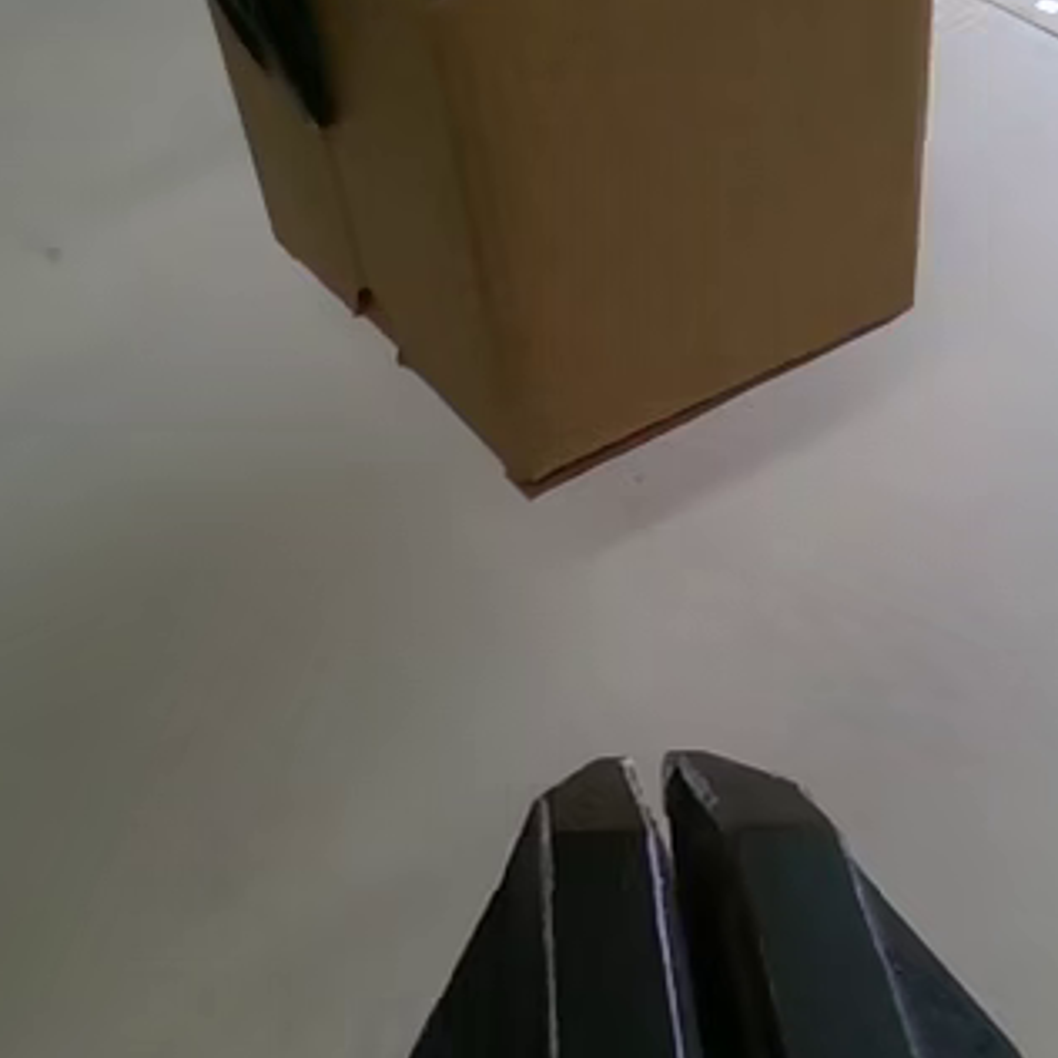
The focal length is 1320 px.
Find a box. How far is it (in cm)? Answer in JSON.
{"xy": [607, 162], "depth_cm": 19.3}
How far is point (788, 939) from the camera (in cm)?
7.0
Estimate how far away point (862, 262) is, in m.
0.234
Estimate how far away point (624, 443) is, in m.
0.234
